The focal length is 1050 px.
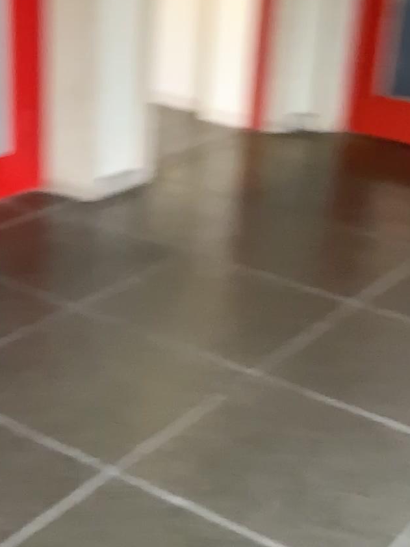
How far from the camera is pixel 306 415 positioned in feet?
9.39

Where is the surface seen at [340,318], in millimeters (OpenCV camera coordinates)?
(449, 148, 3476)

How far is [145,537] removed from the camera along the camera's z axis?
2.32m

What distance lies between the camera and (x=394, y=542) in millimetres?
2369

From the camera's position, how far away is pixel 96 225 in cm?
415

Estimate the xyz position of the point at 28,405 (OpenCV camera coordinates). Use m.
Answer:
(-0.47, 0.35, 2.80)

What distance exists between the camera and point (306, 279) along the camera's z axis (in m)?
3.78

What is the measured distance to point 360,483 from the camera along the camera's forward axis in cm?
258

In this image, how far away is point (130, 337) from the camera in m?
3.23

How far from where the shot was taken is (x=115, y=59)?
4.34 meters

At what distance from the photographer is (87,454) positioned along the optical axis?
2.60 meters

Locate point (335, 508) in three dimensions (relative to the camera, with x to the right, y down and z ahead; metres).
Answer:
(0.31, 0.56, 2.48)
